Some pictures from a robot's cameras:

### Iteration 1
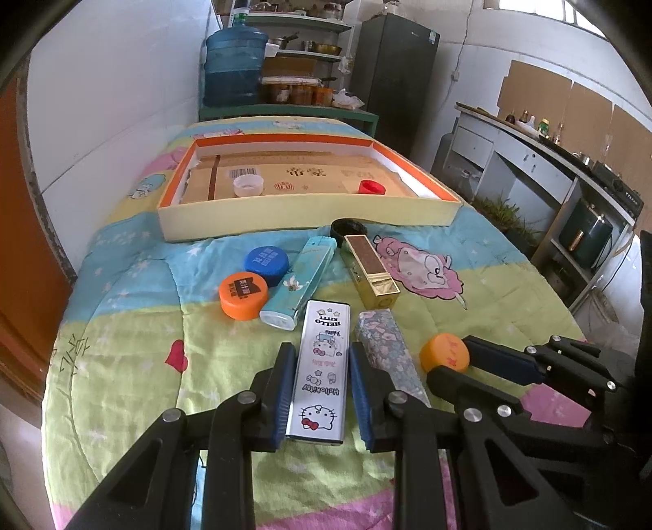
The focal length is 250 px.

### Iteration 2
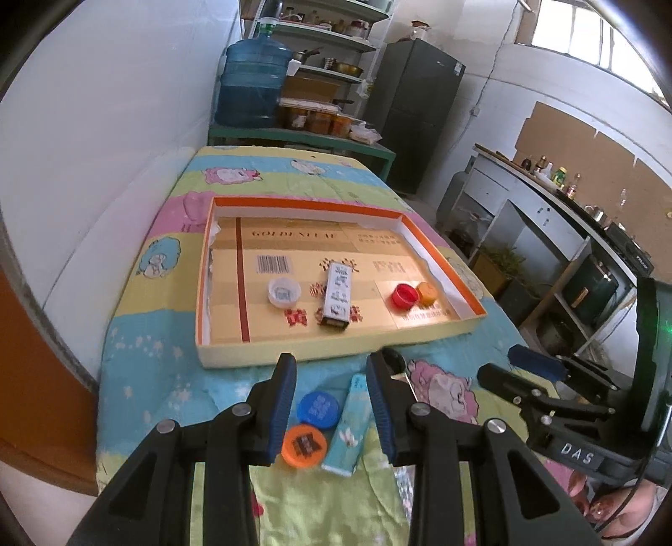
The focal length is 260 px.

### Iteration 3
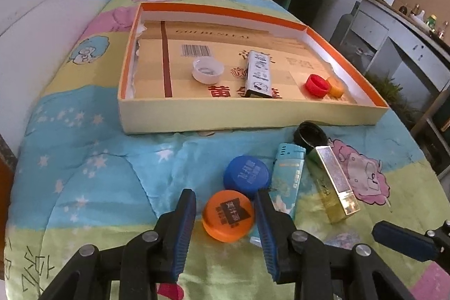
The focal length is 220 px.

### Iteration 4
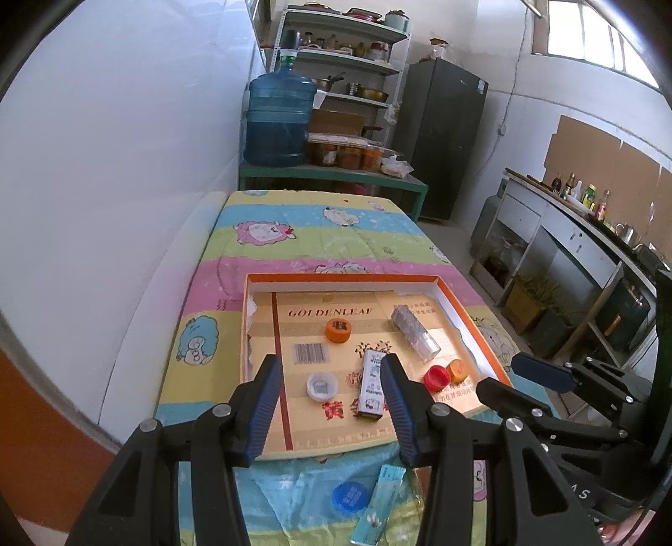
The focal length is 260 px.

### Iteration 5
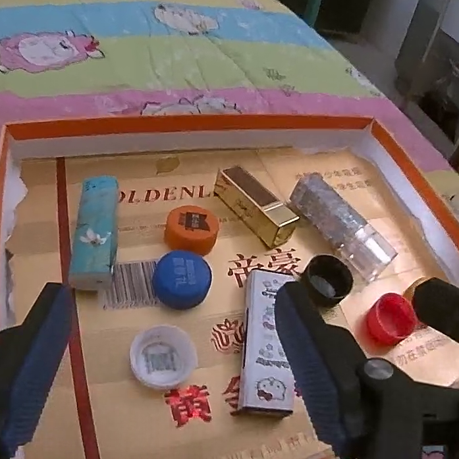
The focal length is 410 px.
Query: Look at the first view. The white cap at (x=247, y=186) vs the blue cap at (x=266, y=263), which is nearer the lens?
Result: Should be the blue cap.
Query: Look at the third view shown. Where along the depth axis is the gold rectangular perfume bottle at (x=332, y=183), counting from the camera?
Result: 14 centimetres.
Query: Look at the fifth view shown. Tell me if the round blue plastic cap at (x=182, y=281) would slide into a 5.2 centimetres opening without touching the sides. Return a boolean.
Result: True
